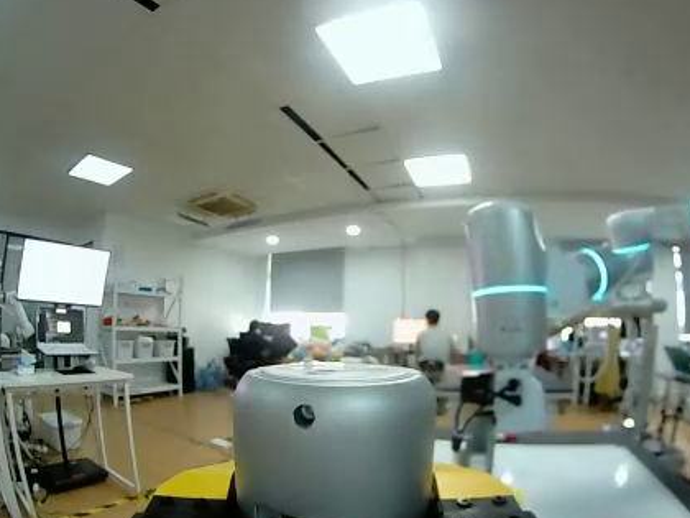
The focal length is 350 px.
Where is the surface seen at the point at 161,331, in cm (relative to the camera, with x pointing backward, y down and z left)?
(-459.5, 99.2, 273.1)

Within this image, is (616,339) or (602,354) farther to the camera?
(602,354)

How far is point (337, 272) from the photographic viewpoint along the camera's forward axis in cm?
564.8

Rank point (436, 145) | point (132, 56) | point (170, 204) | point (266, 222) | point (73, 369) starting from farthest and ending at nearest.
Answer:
point (266, 222) → point (170, 204) → point (436, 145) → point (132, 56) → point (73, 369)

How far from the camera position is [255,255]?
20.794 ft

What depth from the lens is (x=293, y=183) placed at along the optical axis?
381.4 cm

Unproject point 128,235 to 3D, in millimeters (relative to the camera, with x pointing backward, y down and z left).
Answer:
(-4319, -445, 3074)

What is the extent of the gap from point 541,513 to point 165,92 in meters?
2.829

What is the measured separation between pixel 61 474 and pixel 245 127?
286.5 cm

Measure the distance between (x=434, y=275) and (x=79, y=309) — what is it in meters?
4.566

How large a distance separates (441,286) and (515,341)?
4877 mm

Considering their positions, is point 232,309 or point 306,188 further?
point 232,309

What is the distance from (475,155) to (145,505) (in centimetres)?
373.7

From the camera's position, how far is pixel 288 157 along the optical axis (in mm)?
3238

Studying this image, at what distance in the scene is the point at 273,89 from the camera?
2.227 meters

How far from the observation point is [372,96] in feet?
7.669

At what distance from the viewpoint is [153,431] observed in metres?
2.590

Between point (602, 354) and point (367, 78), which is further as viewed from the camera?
point (602, 354)

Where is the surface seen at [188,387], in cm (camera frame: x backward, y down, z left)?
(-462.3, 186.8, 238.9)

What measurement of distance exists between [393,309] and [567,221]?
2910mm

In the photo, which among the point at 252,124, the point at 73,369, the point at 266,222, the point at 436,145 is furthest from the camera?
the point at 266,222

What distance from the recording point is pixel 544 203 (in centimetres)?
362.0

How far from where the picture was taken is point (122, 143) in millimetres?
2612
